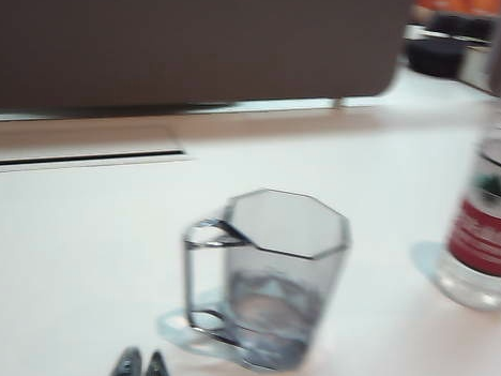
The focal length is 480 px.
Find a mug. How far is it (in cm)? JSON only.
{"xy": [276, 276], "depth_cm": 29.0}
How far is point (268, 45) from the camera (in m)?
0.74
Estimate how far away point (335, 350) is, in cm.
35.4
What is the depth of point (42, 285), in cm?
39.3
